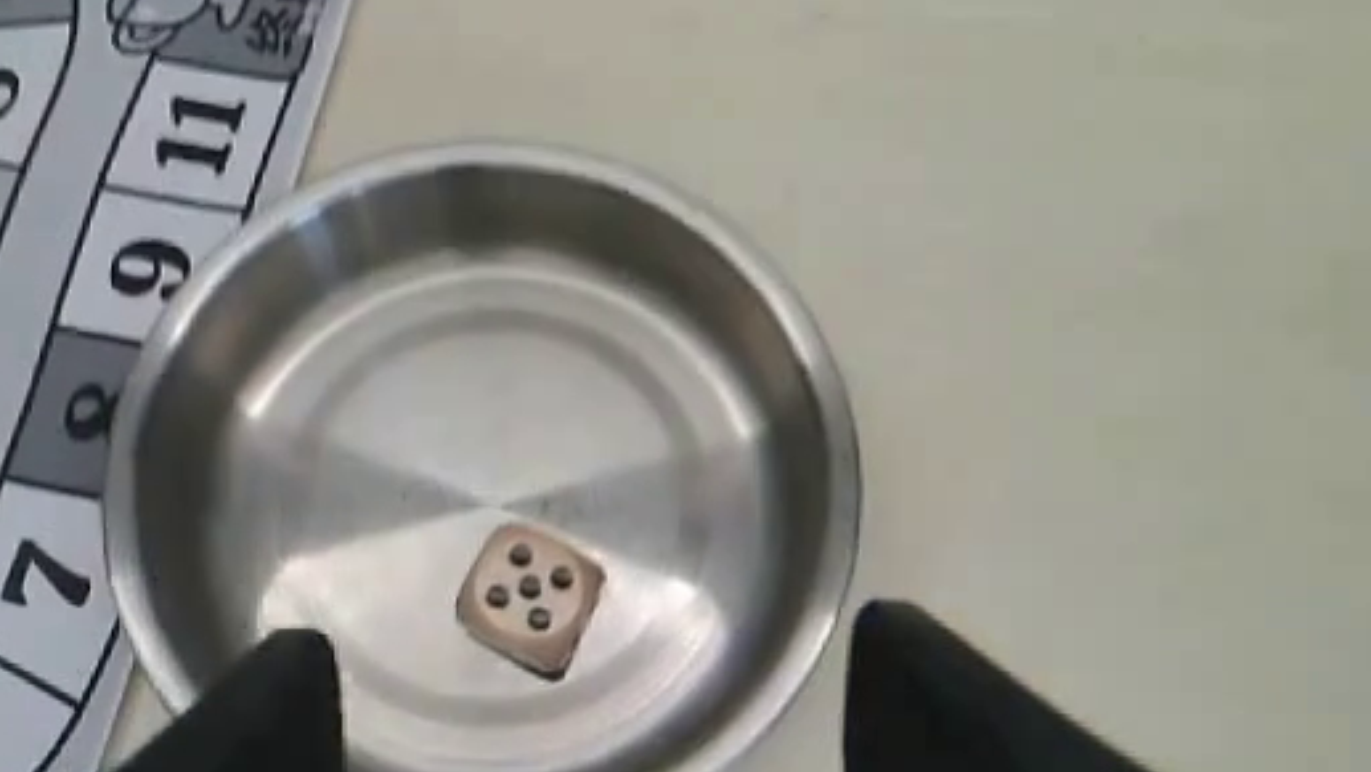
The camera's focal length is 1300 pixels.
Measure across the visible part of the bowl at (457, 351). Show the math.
Real size ≈ 17.7 cm
Edge pixels: (194, 277), (781, 709)
Size in the image = √((781 - 194)² + (709 - 277)²) = 729 px
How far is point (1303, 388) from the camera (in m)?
0.358
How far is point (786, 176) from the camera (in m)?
0.385
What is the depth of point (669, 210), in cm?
33.2
